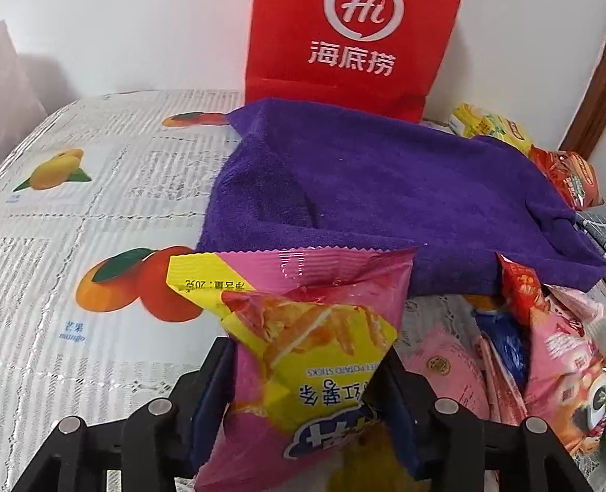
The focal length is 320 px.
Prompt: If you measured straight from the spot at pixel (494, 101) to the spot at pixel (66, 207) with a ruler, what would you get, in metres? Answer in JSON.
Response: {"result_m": 0.641}

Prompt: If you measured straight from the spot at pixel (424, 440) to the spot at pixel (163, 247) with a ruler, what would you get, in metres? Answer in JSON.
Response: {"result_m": 0.174}

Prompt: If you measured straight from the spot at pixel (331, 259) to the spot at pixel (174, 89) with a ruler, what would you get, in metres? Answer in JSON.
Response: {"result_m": 0.416}

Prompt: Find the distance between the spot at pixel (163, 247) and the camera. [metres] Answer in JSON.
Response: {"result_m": 0.185}

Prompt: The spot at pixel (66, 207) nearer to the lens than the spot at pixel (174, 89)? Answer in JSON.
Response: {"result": true}

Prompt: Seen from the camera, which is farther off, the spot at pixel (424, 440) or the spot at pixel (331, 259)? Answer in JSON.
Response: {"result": "spot at pixel (331, 259)"}

